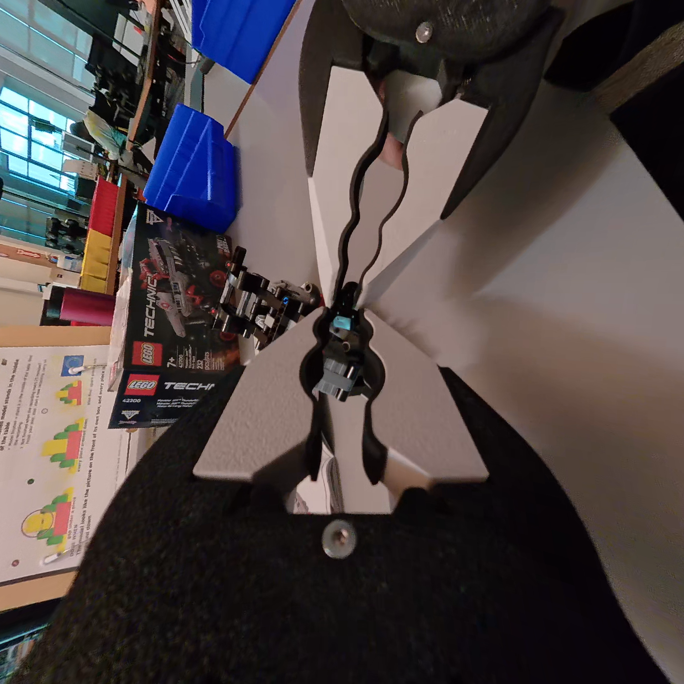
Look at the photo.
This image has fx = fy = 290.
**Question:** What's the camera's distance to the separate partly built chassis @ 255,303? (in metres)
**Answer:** roughly 0.253 m

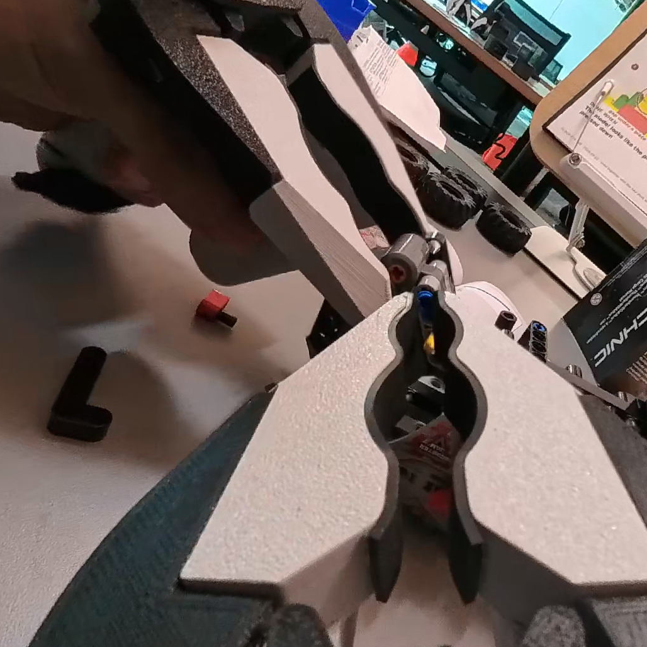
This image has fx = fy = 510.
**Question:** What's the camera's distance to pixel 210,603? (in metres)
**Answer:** roughly 0.064 m

